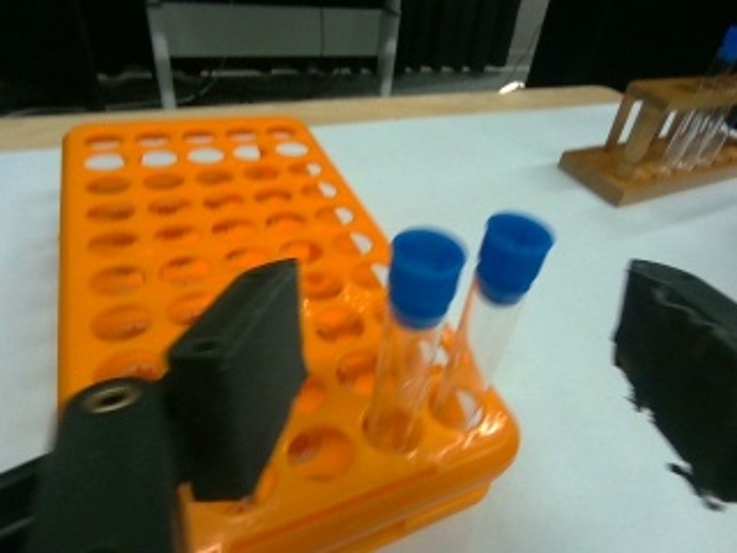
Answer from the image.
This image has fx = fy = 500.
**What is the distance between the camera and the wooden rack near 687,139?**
It's roughly 392 mm from the lens.

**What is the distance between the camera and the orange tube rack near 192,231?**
It's roughly 219 mm from the lens.

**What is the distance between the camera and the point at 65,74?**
It's roughly 1497 mm from the lens.

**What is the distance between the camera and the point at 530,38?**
It's roughly 2669 mm from the lens.

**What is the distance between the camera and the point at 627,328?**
It's roughly 91 mm from the lens.

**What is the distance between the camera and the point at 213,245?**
It's roughly 210 mm from the lens.

